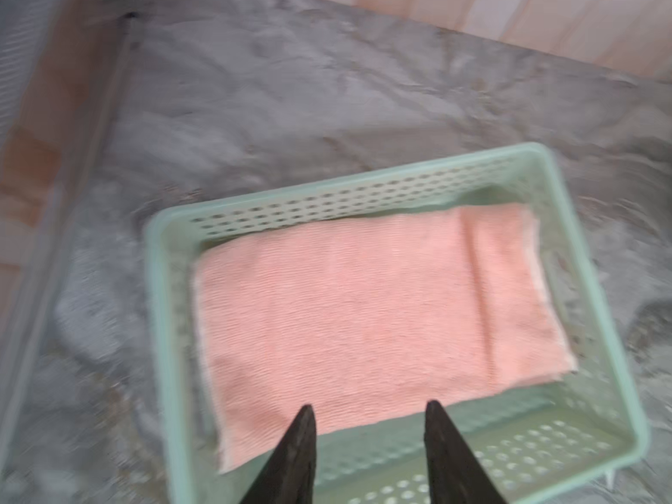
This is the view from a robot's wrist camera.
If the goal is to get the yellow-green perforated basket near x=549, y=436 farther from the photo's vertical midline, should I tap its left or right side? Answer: left
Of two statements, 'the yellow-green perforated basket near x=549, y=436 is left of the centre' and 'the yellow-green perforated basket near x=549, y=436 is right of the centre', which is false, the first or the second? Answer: the first
